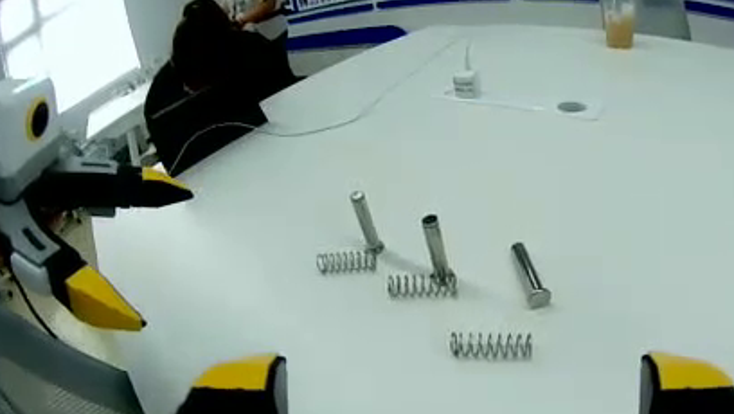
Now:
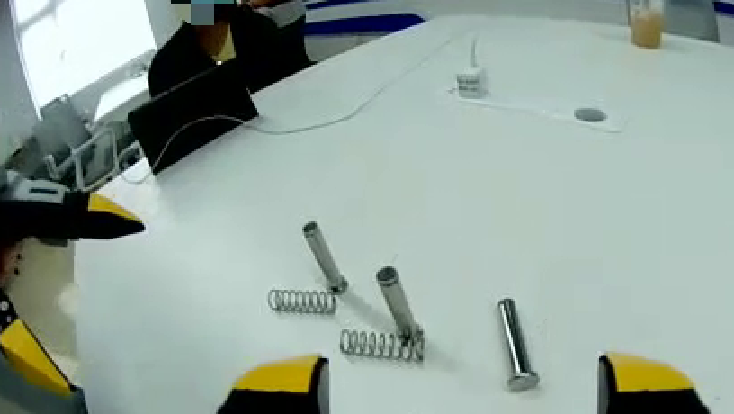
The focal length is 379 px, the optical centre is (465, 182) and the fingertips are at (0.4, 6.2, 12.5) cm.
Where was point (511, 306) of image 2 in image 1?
[521, 248]
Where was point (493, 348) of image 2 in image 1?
[512, 279]
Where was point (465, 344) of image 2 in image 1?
[488, 279]
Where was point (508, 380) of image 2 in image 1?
[527, 298]
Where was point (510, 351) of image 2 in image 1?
[526, 278]
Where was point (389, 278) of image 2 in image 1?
[432, 222]
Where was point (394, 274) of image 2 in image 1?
[435, 220]
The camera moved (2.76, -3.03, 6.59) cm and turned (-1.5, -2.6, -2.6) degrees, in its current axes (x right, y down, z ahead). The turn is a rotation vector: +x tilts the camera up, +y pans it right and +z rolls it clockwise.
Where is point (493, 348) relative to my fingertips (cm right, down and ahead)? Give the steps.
Same point in image 1: (512, 279)
Lens distortion: too large to triangulate
Estimated depth ~ 20.7 cm
Right of the camera ~ 1.7 cm
Down from the camera ~ 9.7 cm
From the fingertips = (right, down, depth) - fingertips = (1.7, 9.7, 20.7) - (0.4, 6.2, 12.5) = (1.3, 3.5, 8.2) cm
Is that point where the fingertips would close? no
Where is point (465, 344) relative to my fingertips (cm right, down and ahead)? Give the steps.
Same point in image 1: (488, 279)
Lens distortion: too large to triangulate
Estimated depth ~ 21.1 cm
Right of the camera ~ 0.0 cm
Down from the camera ~ 9.7 cm
From the fingertips = (right, down, depth) - fingertips = (0.0, 9.7, 21.1) - (0.4, 6.2, 12.5) = (-0.4, 3.5, 8.6) cm
Is that point where the fingertips would close? no
